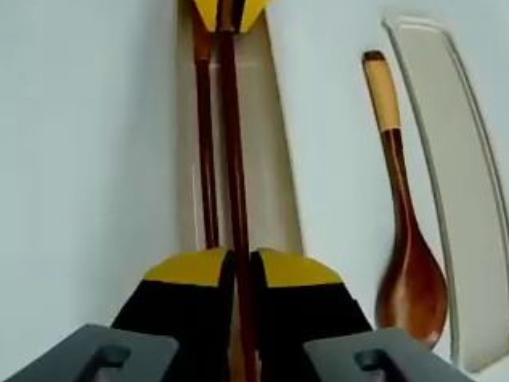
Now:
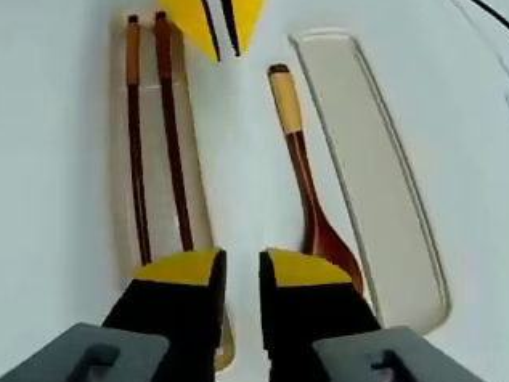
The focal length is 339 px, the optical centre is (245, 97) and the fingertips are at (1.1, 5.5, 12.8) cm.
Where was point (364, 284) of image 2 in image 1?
[447, 304]
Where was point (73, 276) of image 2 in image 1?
[106, 270]
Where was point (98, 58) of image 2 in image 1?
[160, 30]
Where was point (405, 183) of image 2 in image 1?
[493, 197]
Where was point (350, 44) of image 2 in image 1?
[443, 37]
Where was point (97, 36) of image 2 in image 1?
[159, 6]
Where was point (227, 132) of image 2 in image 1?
[317, 122]
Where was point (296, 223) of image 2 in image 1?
[388, 231]
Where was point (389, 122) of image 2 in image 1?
[481, 127]
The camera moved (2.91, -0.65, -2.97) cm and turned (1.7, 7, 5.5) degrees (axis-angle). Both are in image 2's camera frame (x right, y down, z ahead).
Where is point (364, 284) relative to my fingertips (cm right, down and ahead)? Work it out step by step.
In image 1: (447, 304)
Lens distortion: too large to triangulate
Depth by eye ≈ 17.0 cm
Right of the camera ≈ 7.1 cm
Down from the camera ≈ 11.1 cm
From the fingertips = (right, down, depth) - fingertips = (7.1, 11.1, 17.0) - (1.1, 5.5, 12.8) = (6.0, 5.6, 4.2) cm
Is that point where the fingertips would close? no
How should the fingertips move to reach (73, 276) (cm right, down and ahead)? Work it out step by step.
In image 1: (106, 270)
Lens distortion: too large to triangulate
Depth by eye ≈ 14.8 cm
Right of the camera ≈ -9.3 cm
Down from the camera ≈ 9.8 cm
From the fingertips = (right, down, depth) - fingertips = (-9.3, 9.8, 14.8) - (1.1, 5.5, 12.8) = (-10.4, 4.3, 2.0) cm
Is that point where the fingertips would close? no
